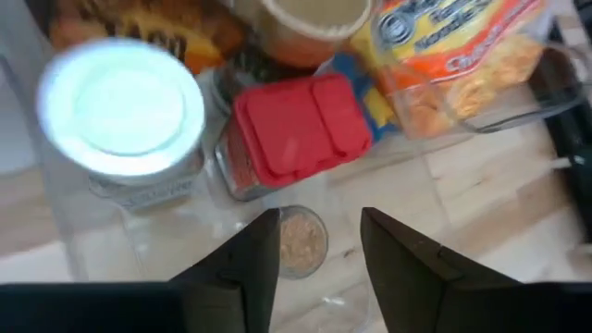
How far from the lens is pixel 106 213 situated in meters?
0.180

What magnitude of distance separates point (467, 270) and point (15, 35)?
257 millimetres

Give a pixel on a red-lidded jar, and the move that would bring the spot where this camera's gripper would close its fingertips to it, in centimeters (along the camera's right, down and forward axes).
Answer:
(298,129), offset (-1.0, -3.8, 3.2)

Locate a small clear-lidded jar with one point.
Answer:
[301, 242]

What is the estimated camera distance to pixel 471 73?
210mm

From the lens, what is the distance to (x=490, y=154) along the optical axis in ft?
1.063

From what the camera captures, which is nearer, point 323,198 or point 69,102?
point 69,102

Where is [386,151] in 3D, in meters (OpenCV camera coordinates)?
(0.079, -0.016, 0.269)

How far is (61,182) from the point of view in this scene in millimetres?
174

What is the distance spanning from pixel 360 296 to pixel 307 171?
0.461ft

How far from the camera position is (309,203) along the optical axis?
231 mm

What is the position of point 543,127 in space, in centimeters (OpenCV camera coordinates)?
(30.8, -5.3, 37.2)

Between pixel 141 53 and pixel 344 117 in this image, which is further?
pixel 344 117

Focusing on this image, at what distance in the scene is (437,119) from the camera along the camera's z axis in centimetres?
22.3

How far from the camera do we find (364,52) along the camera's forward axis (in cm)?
21.1

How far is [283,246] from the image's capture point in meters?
0.156

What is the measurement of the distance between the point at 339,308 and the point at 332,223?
63mm

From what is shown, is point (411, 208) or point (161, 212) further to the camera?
point (411, 208)

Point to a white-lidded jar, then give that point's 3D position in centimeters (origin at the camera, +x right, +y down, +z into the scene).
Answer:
[121,105], at (-5.3, -1.9, 9.0)

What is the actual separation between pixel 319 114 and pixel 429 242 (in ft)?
0.291
